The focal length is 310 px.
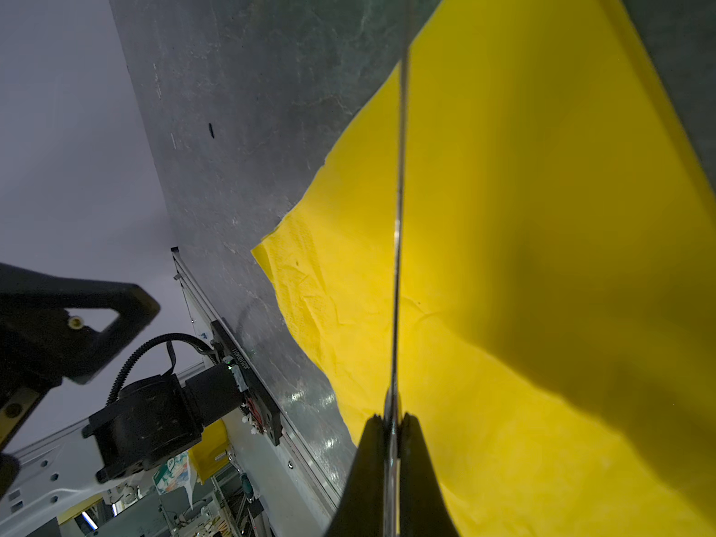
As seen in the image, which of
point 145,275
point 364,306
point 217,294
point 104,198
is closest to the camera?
point 364,306

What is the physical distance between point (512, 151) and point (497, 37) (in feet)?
0.087

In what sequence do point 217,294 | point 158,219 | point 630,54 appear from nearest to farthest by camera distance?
point 630,54, point 217,294, point 158,219

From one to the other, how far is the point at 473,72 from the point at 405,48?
0.029 metres

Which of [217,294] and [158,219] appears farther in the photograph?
[158,219]

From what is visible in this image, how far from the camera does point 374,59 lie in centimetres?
10.9

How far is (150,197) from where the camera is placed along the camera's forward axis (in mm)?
564

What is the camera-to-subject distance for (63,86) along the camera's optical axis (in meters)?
0.443

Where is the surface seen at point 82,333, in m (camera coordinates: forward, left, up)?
(0.166, 0.132, -0.029)

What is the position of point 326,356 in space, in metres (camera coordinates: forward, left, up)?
(0.204, 0.019, -0.053)

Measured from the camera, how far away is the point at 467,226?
96 mm

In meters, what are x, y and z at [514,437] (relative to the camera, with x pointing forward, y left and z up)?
(0.107, -0.057, -0.057)

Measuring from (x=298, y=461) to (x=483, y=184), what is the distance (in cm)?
38.0

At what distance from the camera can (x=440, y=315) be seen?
4.64 inches

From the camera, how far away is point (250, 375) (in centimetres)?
42.0

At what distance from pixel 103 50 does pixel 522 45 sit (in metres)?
0.574

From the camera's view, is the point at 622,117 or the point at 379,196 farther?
the point at 379,196

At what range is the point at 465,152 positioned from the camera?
89 millimetres

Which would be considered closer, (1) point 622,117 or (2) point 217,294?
(1) point 622,117

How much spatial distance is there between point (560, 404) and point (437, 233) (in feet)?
0.207

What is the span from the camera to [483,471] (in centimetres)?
12.5

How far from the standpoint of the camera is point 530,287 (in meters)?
0.085

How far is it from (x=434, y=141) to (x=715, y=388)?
90 mm
